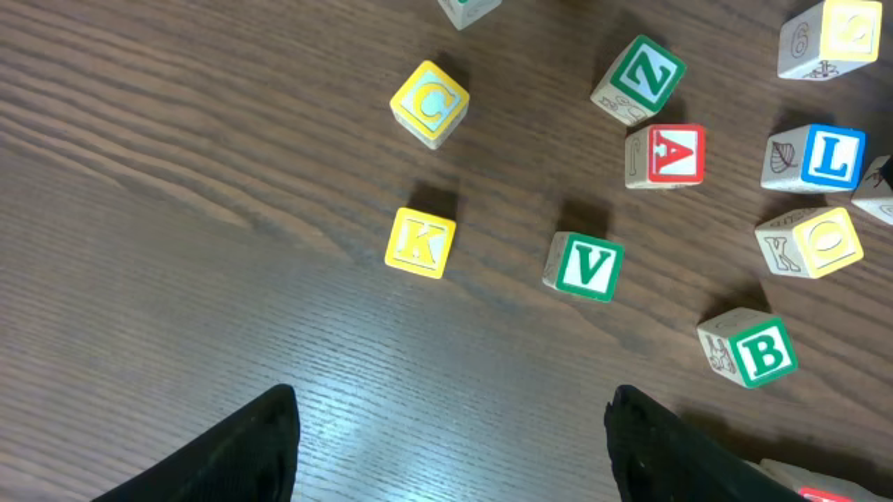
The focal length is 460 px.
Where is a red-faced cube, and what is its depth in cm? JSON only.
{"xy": [667, 147], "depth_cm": 22.6}
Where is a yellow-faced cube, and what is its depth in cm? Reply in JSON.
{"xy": [423, 232], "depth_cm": 22.6}
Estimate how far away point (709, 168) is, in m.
0.257
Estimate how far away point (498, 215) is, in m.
0.256
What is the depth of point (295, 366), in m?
0.258
